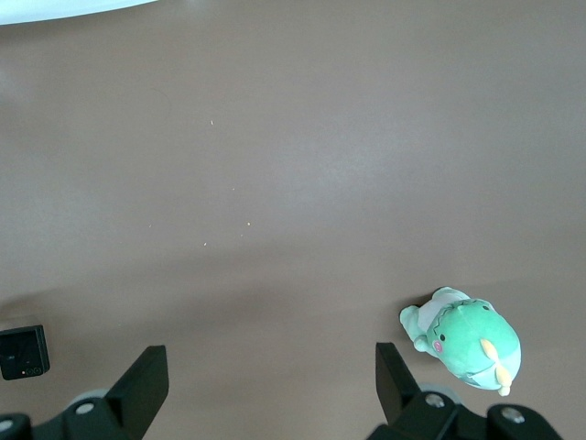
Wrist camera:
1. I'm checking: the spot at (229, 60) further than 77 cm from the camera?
No
